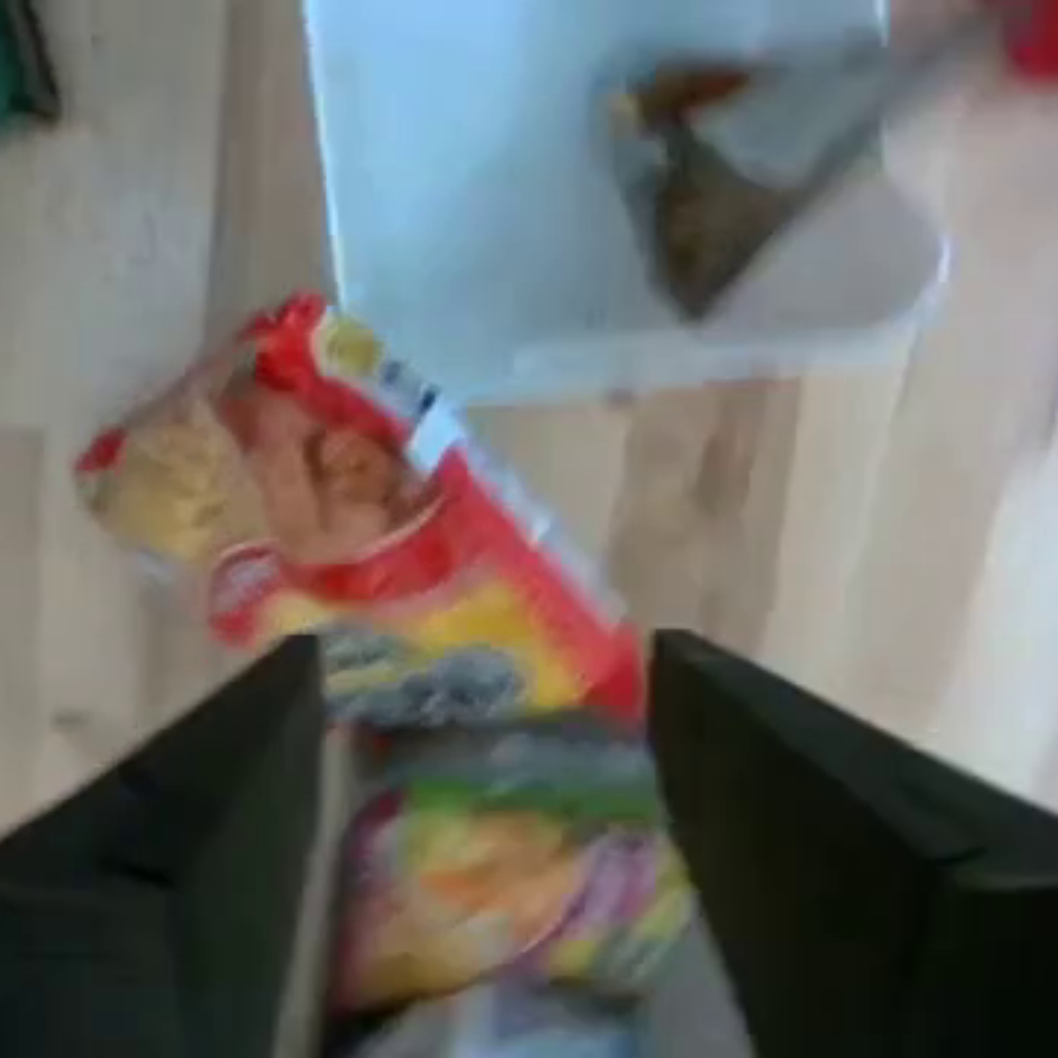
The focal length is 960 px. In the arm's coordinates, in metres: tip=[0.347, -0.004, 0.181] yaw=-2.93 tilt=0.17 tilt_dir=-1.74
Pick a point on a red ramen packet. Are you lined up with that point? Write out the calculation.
Red ramen packet: pixel (312, 498)
Where the gripper would land: (441, 526)
Error right in the picture ≈ -0.025 m
Error up in the picture ≈ 0.005 m
Picture right, in the arm's axes = (cos(yaw), sin(yaw)) = (cos(-2.93), sin(-2.93)) = (-0.978, -0.210)
Picture up, in the arm's axes = (-sin(yaw), cos(yaw)) = (0.210, -0.978)
Move = error right * picture right + error up * picture up = -0.025 * (-0.978, -0.210) + 0.005 * (0.210, -0.978) = (0.025, 0.000) m
Target = tip + move = (0.347, -0.004) + (0.025, 0.000) = (0.372, -0.004) m
Length of the move = sqrt(0.025^2 + 0.000^2) = 0.025 m
Lined up (within 0.02 m)? 0.025 >= 0.02, so no
